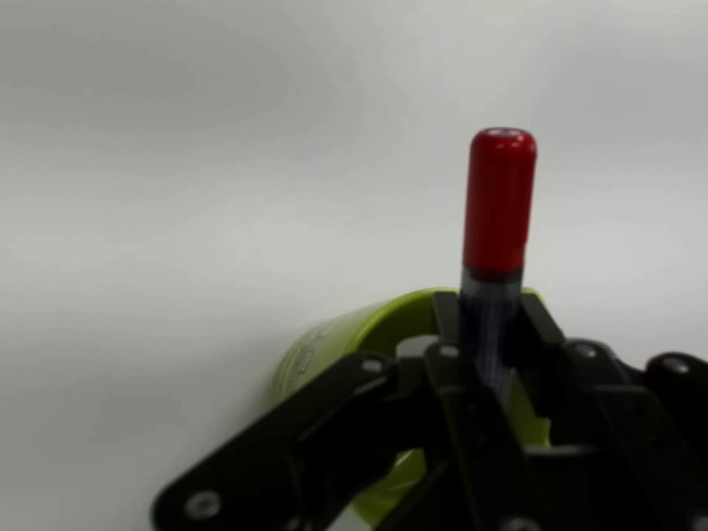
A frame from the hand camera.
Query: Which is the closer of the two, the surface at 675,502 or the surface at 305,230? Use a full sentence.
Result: Of the surface at 675,502 and the surface at 305,230, the camera is closer to the surface at 675,502.
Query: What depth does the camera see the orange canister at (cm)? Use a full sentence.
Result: I can't tell, because I don't see any orange canister.
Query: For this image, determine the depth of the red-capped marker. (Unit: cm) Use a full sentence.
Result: Relative to the camera, the red-capped marker sits at a depth of 13.8 cm.
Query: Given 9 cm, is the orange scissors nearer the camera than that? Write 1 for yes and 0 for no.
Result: I don't see the orange scissors anywhere in the frame.
